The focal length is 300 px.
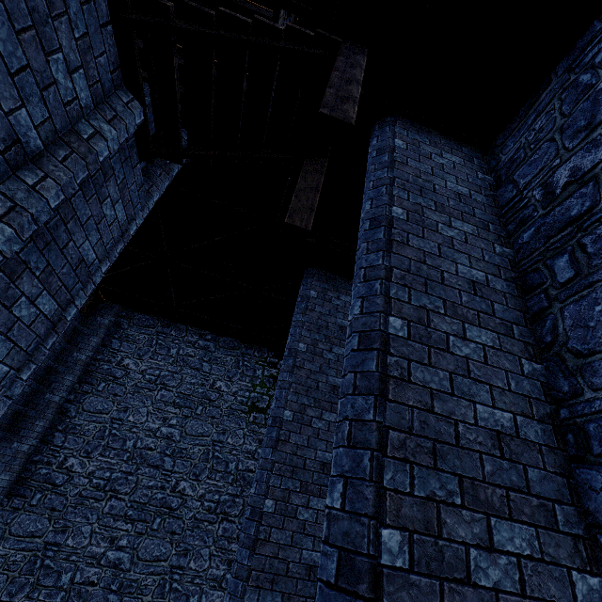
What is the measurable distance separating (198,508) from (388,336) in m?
10.5

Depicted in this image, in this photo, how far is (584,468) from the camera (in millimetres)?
2258

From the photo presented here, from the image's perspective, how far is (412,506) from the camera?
1893 millimetres

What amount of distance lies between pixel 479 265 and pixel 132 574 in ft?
39.0

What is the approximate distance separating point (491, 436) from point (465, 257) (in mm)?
1874

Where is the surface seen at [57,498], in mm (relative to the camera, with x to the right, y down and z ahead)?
(-7264, 5887, 8992)

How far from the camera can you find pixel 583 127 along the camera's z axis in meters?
3.20

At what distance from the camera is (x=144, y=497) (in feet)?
31.3

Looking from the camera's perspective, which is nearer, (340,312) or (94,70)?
(94,70)

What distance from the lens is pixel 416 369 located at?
242cm

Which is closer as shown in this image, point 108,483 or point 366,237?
point 366,237

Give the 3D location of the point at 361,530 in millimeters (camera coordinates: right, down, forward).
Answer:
(365, 1384, 1812)

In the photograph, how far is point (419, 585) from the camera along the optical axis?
1694 millimetres

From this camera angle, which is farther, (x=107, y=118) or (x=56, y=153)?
(x=107, y=118)

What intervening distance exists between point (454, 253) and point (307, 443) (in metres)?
4.38

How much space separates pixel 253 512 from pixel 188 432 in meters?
6.60

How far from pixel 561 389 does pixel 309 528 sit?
14.8 ft

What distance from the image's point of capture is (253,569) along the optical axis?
4652 millimetres

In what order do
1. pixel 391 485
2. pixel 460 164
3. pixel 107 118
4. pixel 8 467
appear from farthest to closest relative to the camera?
pixel 8 467 → pixel 460 164 → pixel 107 118 → pixel 391 485

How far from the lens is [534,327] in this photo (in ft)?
9.93

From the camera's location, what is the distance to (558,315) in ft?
9.27

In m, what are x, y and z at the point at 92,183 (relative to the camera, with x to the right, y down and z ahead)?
(-2.29, -1.29, 3.30)

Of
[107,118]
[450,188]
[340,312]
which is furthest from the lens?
[340,312]
